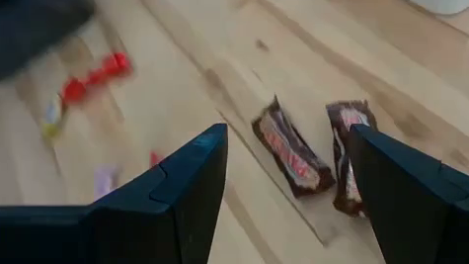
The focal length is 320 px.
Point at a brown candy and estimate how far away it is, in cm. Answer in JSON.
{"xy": [305, 171], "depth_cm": 25.4}
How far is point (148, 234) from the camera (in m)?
0.047
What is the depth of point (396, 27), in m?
0.328
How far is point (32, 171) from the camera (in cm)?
35.5
